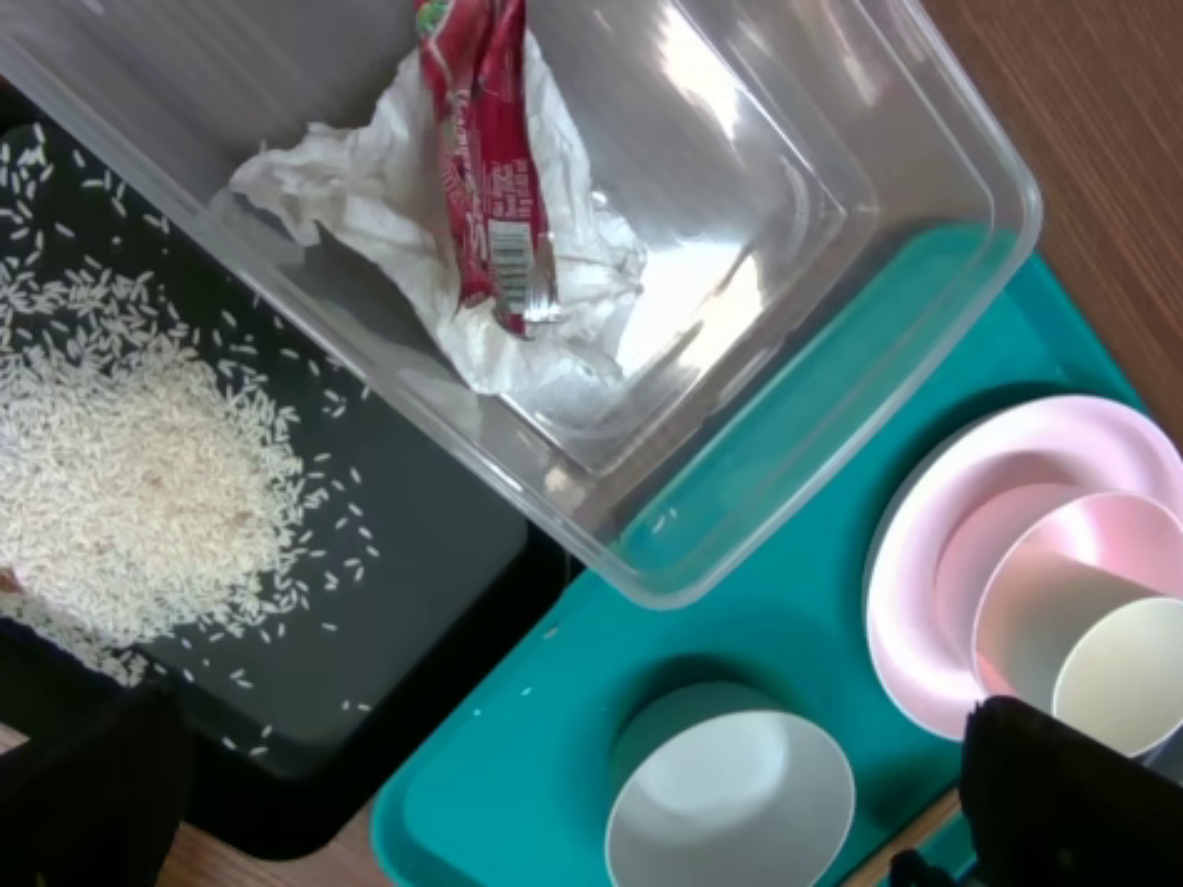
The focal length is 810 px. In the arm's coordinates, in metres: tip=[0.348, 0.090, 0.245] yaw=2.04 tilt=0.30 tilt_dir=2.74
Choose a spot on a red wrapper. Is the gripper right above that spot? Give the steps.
Red wrapper: pixel (469, 100)
Going straight down, the gripper lands at: (445, 382)
Offset right in the picture ≈ 0.010 m
Offset up in the picture ≈ 0.096 m
Picture right, in the arm's axes = (cos(yaw), sin(yaw)) = (cos(2.04), sin(2.04)) = (-0.452, 0.892)
Picture up, in the arm's axes = (-sin(yaw), cos(yaw)) = (-0.892, -0.452)
Move = offset right × picture right + offset up × picture up = 0.010 × (-0.452, 0.892) + 0.096 × (-0.892, -0.452) = (-0.090, -0.034) m
New position = tip + move = (0.348, 0.090) + (-0.090, -0.034) = (0.258, 0.056) m
Length of the move = √((-0.090)² + (-0.034)²) = 0.096 m
Lined up (within 0.02 m)? 0.096 ≥ 0.02, so no
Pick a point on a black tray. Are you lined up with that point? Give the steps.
Black tray: pixel (275, 801)
Going straight down, the gripper lands at: (445, 382)
Offset right in the picture ≈ -0.081 m
Offset up in the picture ≈ -0.192 m
Picture right, in the arm's axes = (cos(yaw), sin(yaw)) = (cos(2.04), sin(2.04)) = (-0.452, 0.892)
Picture up, in the arm's axes = (-sin(yaw), cos(yaw)) = (-0.892, -0.452)
Move = offset right × picture right + offset up × picture up = -0.081 × (-0.452, 0.892) + (-0.192) × (-0.892, -0.452) = (0.208, 0.015) m
New position = tip + move = (0.348, 0.090) + (0.208, 0.015) = (0.556, 0.105) m
Length of the move = √(0.208² + 0.015²) = 0.209 m
Lined up (within 0.02 m)? 0.209 ≥ 0.02, so no
